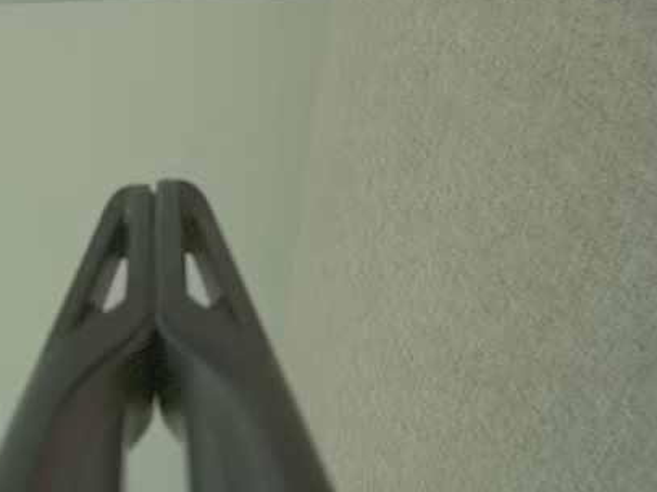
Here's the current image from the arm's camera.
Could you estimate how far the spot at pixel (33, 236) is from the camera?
789mm

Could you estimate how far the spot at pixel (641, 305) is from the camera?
208mm

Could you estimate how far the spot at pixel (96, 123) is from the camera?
731mm

